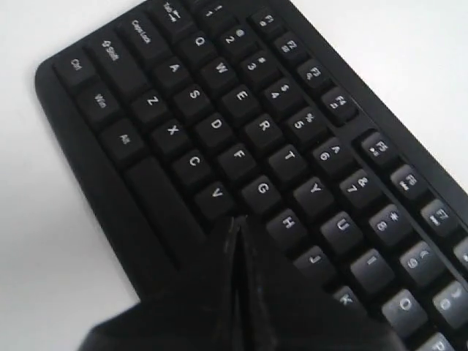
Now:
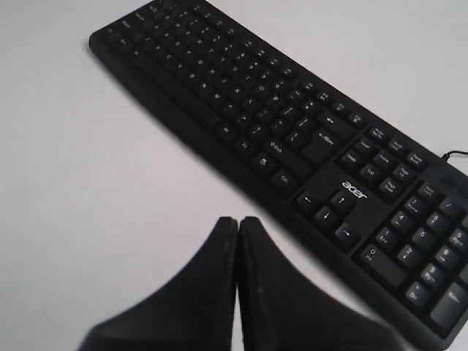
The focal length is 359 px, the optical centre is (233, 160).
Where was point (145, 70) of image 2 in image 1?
[136, 187]
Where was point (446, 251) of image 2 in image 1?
out of view
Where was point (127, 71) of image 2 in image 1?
[101, 179]
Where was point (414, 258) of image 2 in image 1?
out of view
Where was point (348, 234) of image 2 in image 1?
out of view
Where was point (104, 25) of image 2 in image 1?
[73, 31]
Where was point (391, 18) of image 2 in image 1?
out of view
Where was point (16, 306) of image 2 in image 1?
out of view
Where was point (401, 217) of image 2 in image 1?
out of view
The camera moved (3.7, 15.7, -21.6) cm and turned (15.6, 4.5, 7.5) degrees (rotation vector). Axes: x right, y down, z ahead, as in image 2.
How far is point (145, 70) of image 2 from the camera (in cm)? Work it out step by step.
Same point in image 1: (136, 187)
Lens distortion: small
With the camera's turn undone = (136, 187) rotated by (-15.6, -4.5, -7.5) degrees = (109, 308)
Disparity in y = 308 - 70 = 238 px
Pixels from centre = 308 - 160 = 148 px
Depth = (focal length × move down - pixels from centre × move ahead) / disparity = (359 × 15.7 - 148 × (-21.6)) / 238 = (5636.3 - (-3196.8)) / 238 = 8833.1 / 238 = 37.1 cm
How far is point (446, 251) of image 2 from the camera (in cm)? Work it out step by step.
Same point in image 1: out of view, so can't triangulate
Depth by eye ≈ 27.0 cm
